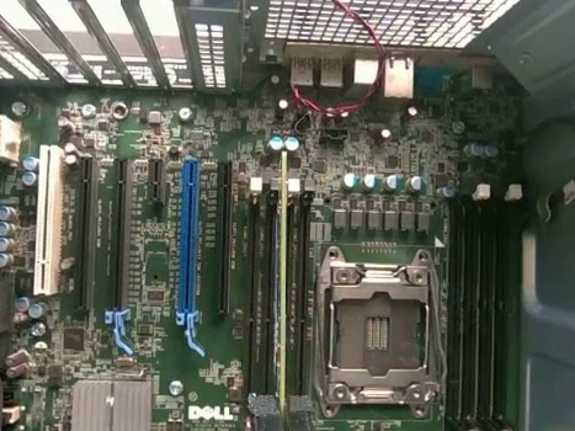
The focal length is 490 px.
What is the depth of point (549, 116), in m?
0.281
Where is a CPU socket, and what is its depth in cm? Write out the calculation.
Location: (377, 334)
Edge pixels: (377, 403), (379, 263)
Span in pixels = √((379 - 377)² + (403 - 263)²) = 140 px
Real span ≈ 8.5 cm
Distance from the camera = focal length × real span / span in pixels = 490 × 8.5 / 140 = 29.8 cm
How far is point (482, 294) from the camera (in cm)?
30.0
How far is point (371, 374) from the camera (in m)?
0.293
